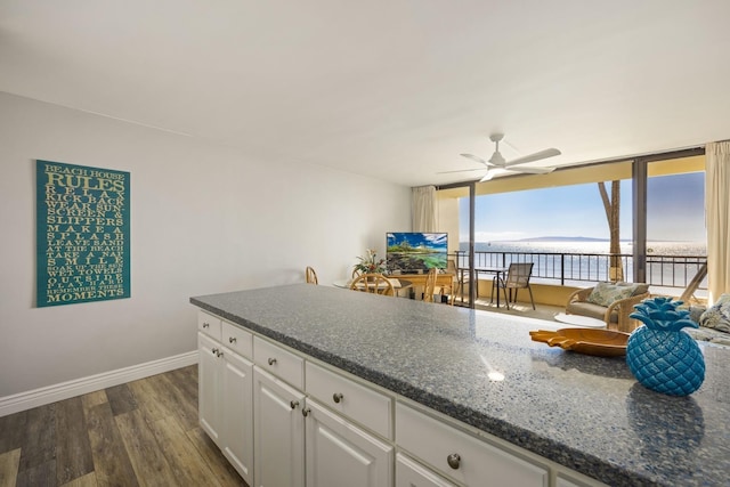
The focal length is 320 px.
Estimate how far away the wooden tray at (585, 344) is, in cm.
111.9
